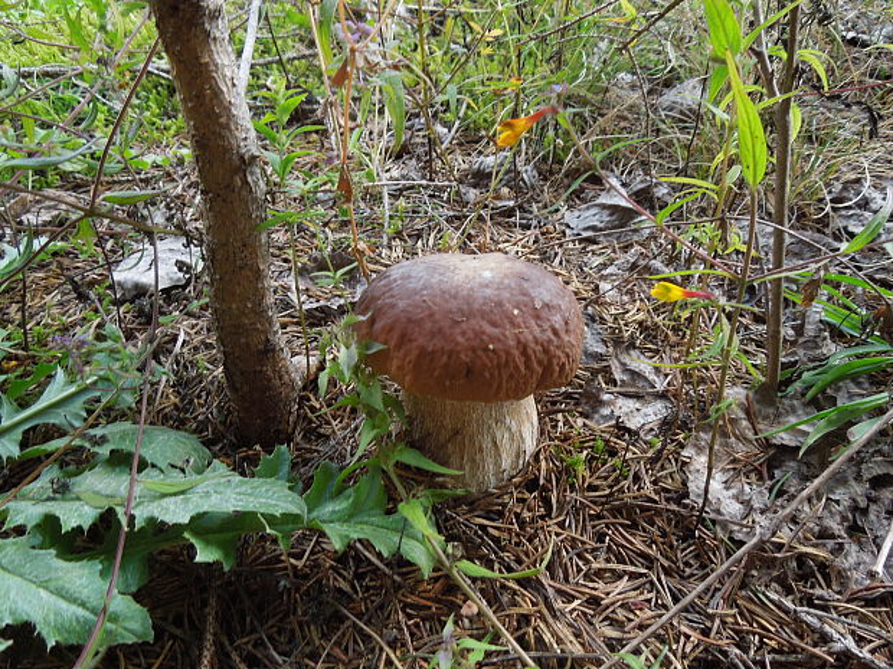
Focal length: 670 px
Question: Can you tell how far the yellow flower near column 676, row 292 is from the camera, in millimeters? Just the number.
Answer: 239

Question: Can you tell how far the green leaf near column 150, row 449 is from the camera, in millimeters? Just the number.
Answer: 271

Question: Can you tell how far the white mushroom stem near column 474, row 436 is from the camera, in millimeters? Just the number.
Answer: 302

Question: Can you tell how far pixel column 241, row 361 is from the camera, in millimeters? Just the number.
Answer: 297

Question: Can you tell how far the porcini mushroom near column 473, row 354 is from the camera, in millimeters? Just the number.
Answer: 257

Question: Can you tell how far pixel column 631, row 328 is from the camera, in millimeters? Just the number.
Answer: 375

